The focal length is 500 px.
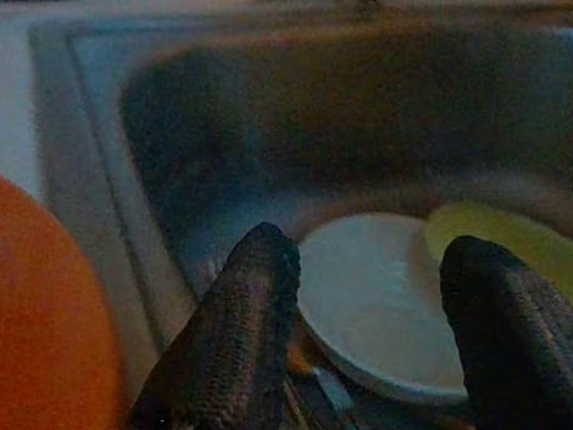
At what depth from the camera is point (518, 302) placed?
68 mm

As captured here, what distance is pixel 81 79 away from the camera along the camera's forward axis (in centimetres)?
27.9

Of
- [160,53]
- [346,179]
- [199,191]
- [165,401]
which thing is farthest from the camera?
[346,179]

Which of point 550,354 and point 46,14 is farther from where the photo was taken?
point 46,14

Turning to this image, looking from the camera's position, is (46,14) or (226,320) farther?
(46,14)

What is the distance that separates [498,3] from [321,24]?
0.202m

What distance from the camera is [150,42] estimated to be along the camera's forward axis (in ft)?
1.080

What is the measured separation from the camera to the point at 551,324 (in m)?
0.064

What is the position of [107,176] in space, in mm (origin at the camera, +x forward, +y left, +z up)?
(197, 68, 14)

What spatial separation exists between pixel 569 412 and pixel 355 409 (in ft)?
0.891

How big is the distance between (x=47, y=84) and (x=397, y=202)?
31.0cm

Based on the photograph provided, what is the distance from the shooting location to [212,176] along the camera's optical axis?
15.47 inches

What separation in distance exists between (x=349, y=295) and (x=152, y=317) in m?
0.253

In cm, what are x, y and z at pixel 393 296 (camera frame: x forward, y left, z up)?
(36.7, -8.0, -6.2)

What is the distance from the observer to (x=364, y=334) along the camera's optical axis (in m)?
0.338

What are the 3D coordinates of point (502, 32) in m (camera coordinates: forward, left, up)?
(0.431, -0.193, 0.163)

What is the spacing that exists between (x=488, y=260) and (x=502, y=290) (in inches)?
0.46

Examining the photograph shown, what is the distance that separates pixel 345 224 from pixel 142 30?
0.204 metres

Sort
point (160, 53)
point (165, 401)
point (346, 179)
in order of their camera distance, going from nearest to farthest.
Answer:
point (165, 401)
point (160, 53)
point (346, 179)

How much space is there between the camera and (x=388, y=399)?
31.3 cm

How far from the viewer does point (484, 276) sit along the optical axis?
77mm

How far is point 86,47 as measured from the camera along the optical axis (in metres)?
0.313

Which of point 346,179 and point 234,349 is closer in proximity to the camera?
point 234,349
